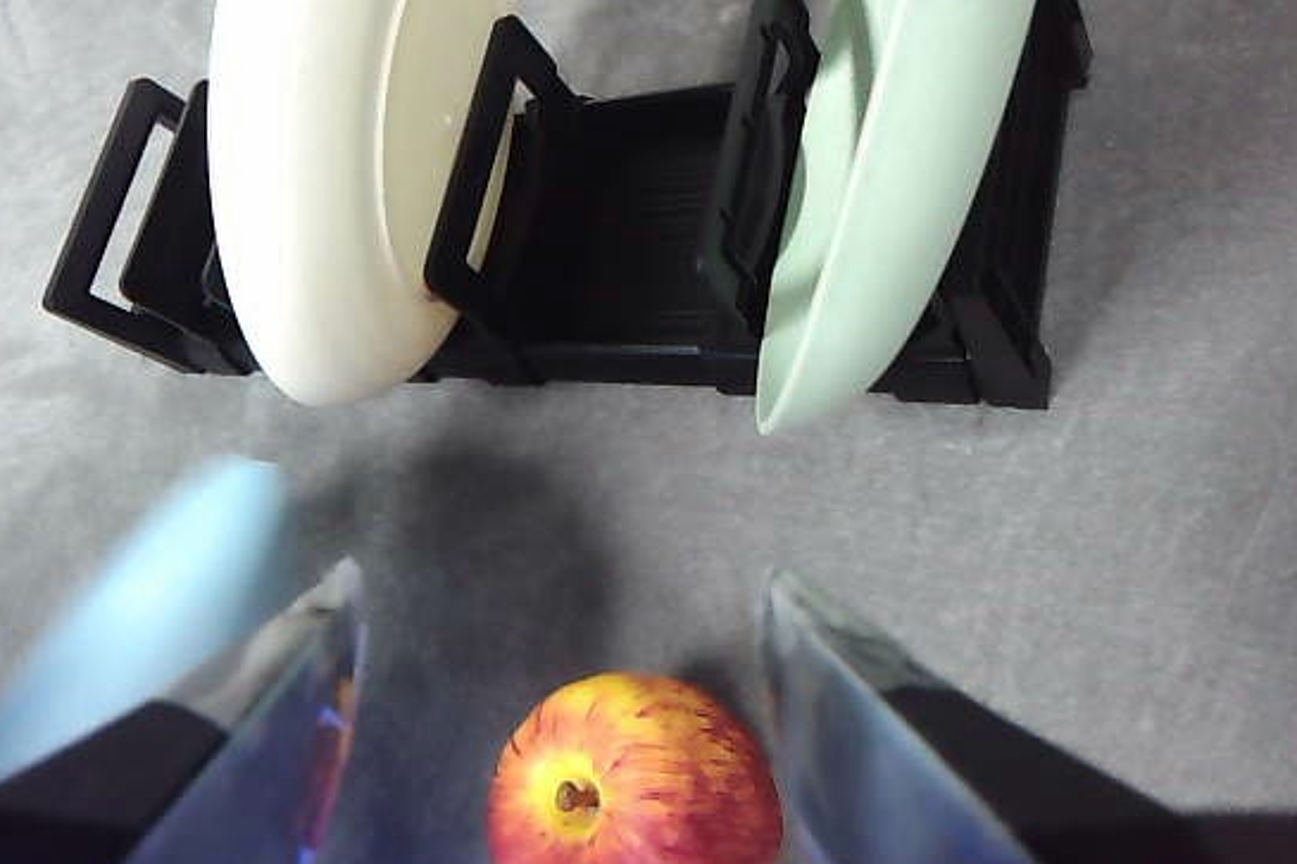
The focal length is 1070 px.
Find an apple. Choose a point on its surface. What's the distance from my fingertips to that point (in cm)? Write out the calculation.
Where the fingertips would meet: pixel (562, 601), depth ≈ 13.4 cm
Apple: pixel (631, 784), depth ≈ 26.1 cm
Ahead = object depth - fingertip depth = 26.1 - 13.4 = 12.7 cm
Right of the fingertips ≈ 1.7 cm
Down from the fingertips ≈ 6.9 cm
Distance = √(ahead² + right² + down²) = √(12.7² + 1.7² + 6.9²) = 14.6 cm
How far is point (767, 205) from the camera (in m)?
0.339
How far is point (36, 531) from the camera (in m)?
0.552
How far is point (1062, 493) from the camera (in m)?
0.294
